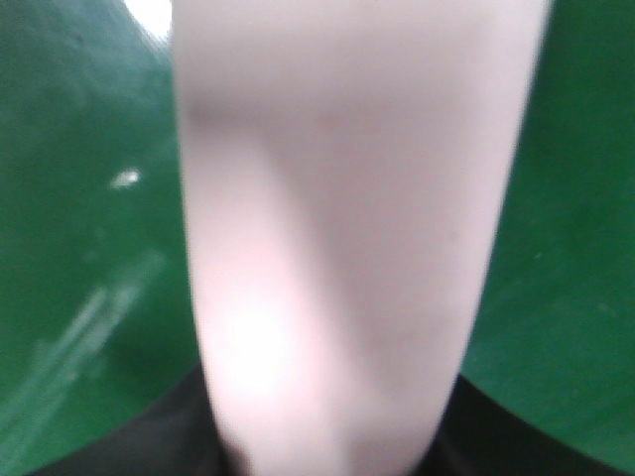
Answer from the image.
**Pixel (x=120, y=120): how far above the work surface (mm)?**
0 millimetres

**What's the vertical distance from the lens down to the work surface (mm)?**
117 millimetres

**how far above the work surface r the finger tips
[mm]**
18 millimetres

